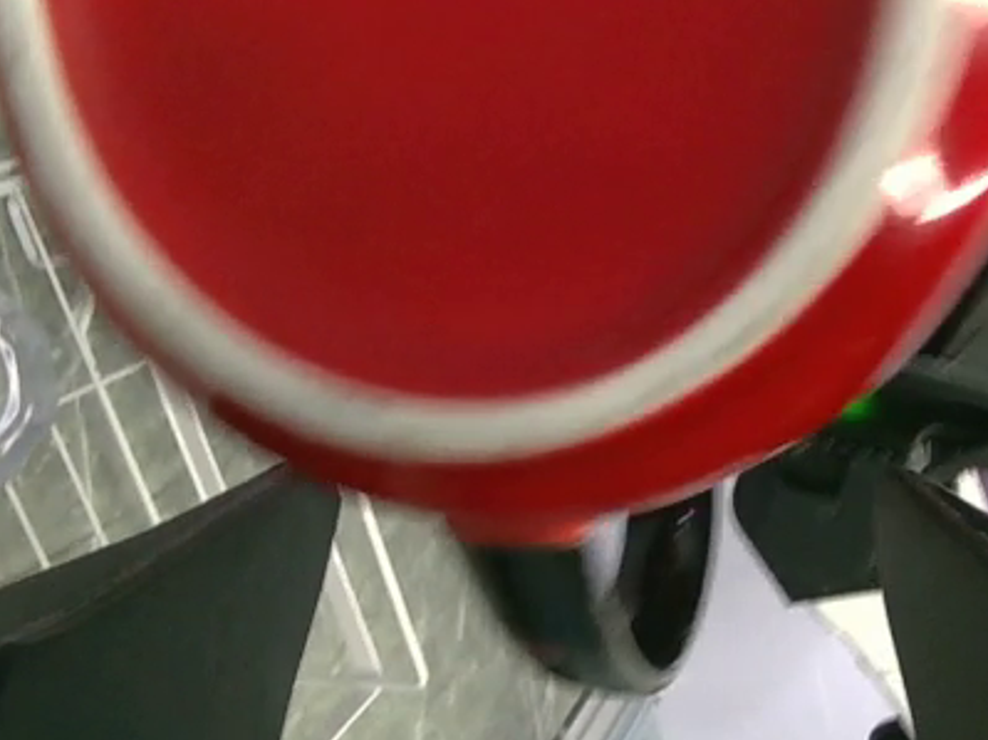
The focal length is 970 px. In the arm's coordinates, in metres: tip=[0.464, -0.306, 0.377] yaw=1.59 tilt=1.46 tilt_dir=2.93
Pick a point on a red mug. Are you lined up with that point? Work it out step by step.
Red mug: at (526, 134)
Going straight down, the gripper lands: left of the picture
Error right in the picture ≈ -0.082 m (measured in the arm's xy plane; from this camera angle, the point appears right of the landing spot)
Error up in the picture ≈ -0.005 m
Picture right, in the arm's axes = (cos(yaw), sin(yaw)) = (cos(1.59), sin(1.59)) = (-0.019, 1.000)
Picture up, in the arm's axes = (-sin(yaw), cos(yaw)) = (-1.000, -0.019)
Move = error right × picture right + error up × picture up = -0.082 × (-0.019, 1.000) + (-0.005) × (-1.000, -0.019) = (0.007, -0.082) m
Target = tip + move = (0.464, -0.306) + (0.007, -0.082) = (0.471, -0.388) m
Length of the move = √(0.007² + (-0.082)²) = 0.082 m
Lined up (within 0.02 m)? 0.082 ≥ 0.02, so no
